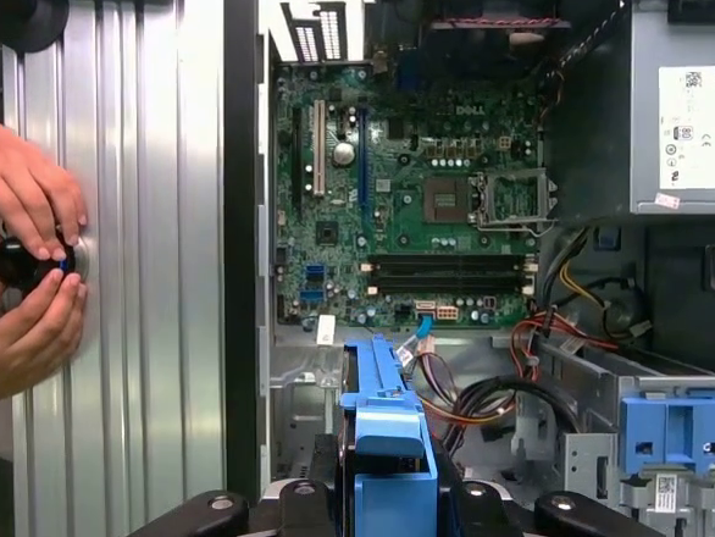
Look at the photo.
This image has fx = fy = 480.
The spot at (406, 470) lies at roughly 13 cm from the camera.
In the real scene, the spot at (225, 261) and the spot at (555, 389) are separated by 29 cm, point to point.
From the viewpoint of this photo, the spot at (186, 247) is 47 cm away.
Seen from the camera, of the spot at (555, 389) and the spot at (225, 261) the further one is the spot at (555, 389).
